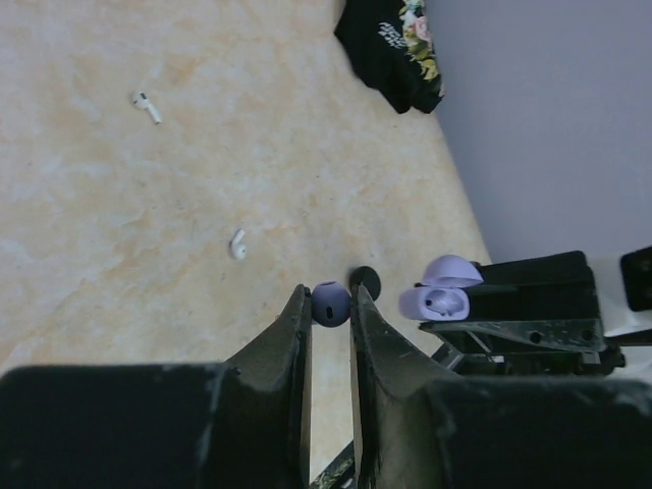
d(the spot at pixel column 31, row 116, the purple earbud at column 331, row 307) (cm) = 32
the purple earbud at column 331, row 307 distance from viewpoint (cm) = 14
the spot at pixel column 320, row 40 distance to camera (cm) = 60
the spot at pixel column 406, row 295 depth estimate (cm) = 25
